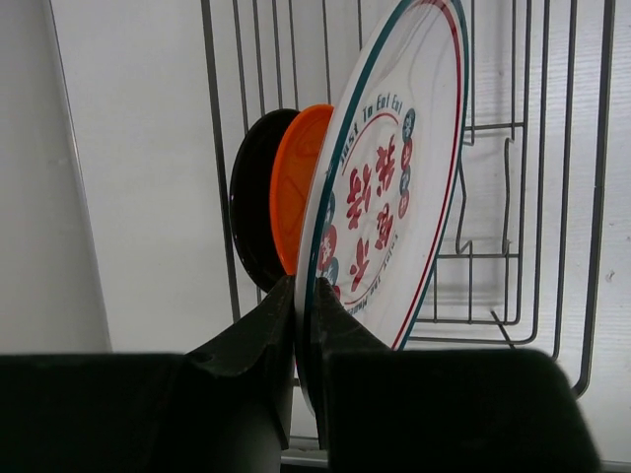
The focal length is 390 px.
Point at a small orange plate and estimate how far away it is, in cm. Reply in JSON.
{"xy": [294, 188], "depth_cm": 26.2}
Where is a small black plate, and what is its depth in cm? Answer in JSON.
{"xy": [253, 211], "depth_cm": 26.0}
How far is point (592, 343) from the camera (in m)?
0.343
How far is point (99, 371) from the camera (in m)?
0.033
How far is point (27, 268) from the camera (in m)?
0.425
